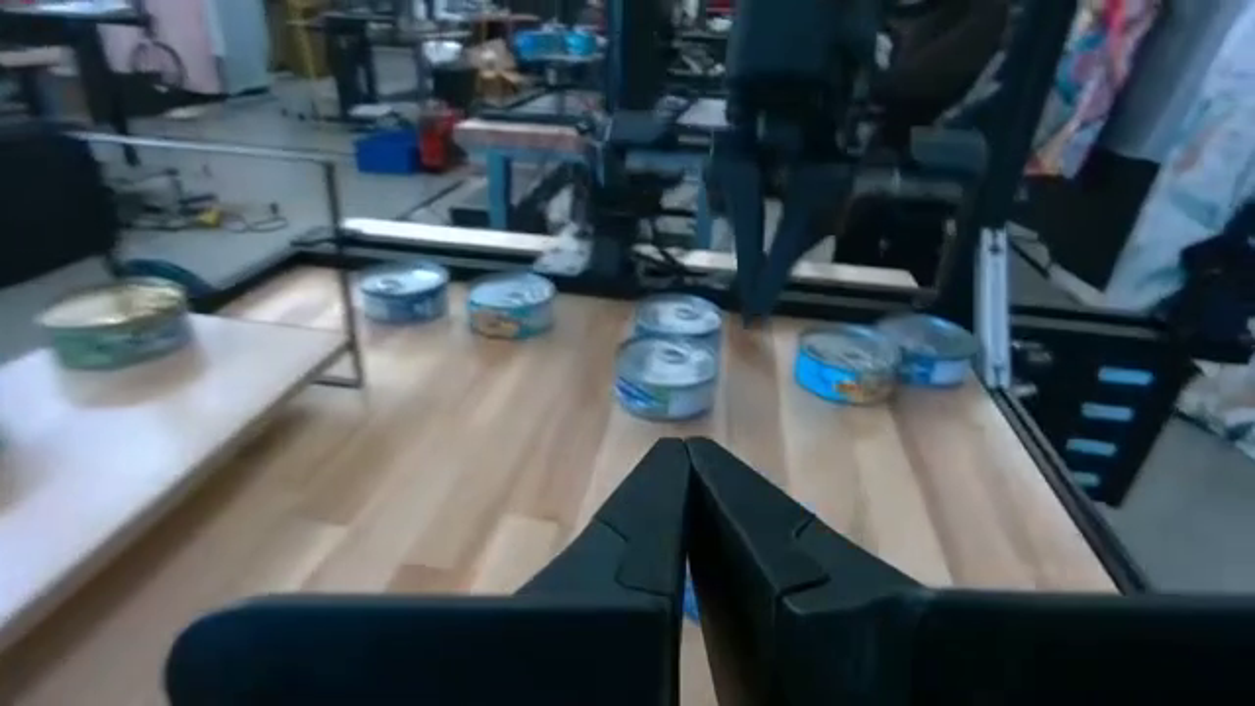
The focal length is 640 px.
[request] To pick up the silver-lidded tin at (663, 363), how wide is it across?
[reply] 7.6 cm
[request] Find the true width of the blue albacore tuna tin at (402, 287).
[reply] 7.7 cm
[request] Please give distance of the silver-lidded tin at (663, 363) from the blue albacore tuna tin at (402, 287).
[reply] 28.0 cm
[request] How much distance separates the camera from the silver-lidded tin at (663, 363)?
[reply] 50.5 cm
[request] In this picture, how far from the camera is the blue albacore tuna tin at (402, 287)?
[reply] 61.4 cm
